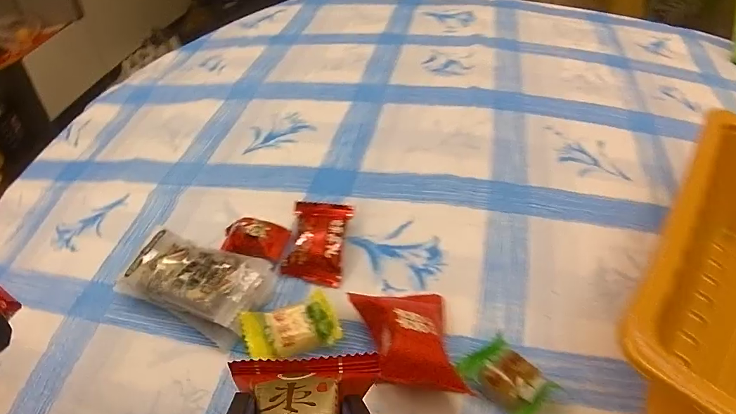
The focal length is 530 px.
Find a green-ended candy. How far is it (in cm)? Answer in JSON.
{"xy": [507, 377], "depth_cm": 20.8}
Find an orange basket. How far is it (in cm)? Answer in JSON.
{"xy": [720, 188], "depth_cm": 23.3}
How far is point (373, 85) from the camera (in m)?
0.416
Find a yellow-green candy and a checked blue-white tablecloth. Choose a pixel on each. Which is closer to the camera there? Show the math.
Yellow-green candy: pixel (289, 325), depth ≈ 25.1 cm
Checked blue-white tablecloth: pixel (438, 133), depth ≈ 35.5 cm
Depths: 25.1 < 35.5
Closer to the camera: yellow-green candy
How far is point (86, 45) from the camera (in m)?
2.036
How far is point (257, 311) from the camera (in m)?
0.270
